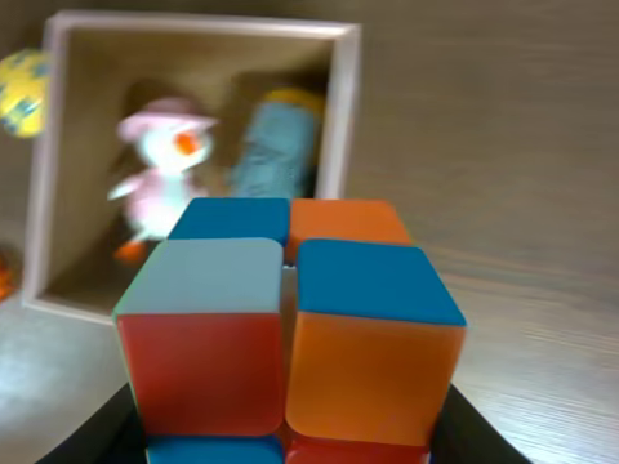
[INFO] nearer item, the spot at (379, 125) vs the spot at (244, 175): The spot at (244, 175).
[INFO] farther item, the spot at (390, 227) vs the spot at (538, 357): The spot at (538, 357).
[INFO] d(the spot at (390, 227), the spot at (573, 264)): 11.5 inches.
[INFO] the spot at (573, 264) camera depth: 12.6 inches.
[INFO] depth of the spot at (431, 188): 12.9 inches.
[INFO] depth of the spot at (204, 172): 13.5 inches.
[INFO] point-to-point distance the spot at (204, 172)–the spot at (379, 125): 5.8 inches.
